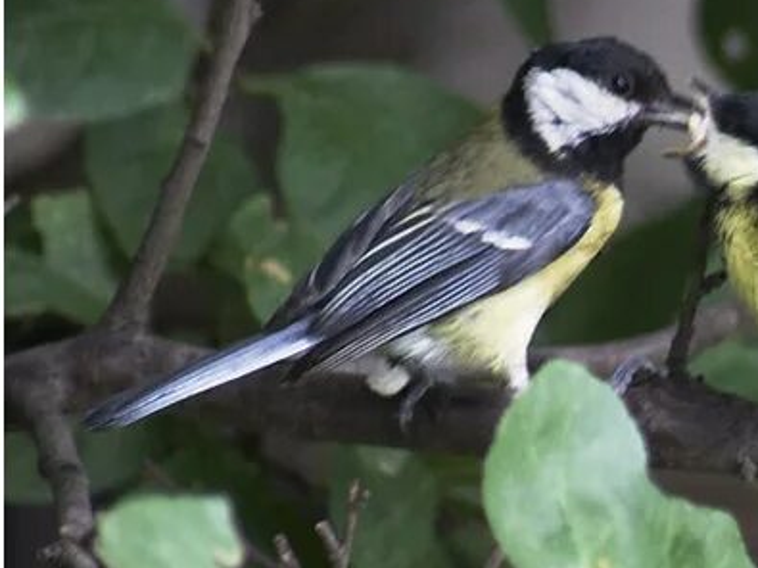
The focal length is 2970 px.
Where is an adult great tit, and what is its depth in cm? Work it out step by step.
Location: (459, 244)
Opposite edges: (91, 423), (666, 83)
Span in the image = √((666 − 91)² + (423 − 83)²) = 668 px
Real span ≈ 13.2 cm
Depth = focal length × real span / span in the image = 2970 × 13.2 / 668 = 58.7 cm
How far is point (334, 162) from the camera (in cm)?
61.0
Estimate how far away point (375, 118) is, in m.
0.62
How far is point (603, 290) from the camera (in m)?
0.68
